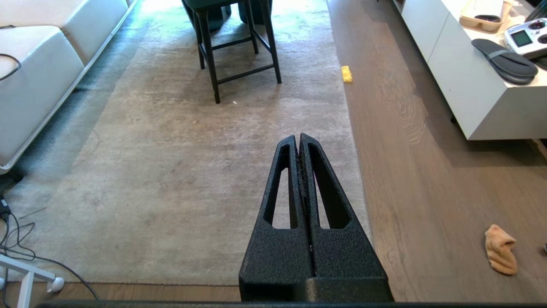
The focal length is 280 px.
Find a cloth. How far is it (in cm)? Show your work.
Pixel: (500, 249)
Edges: (499, 226), (502, 273)
Size in pixels = √((502 - 499)² + (273 - 226)²) = 47 px
Physical size ≈ 16.9 cm
Distance from the camera = focal length × physical size / size in pixels = 280 × 16.9 / 47 = 100.7 cm
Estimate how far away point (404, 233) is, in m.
1.097
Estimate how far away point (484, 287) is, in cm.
96.4
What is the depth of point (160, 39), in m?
2.092
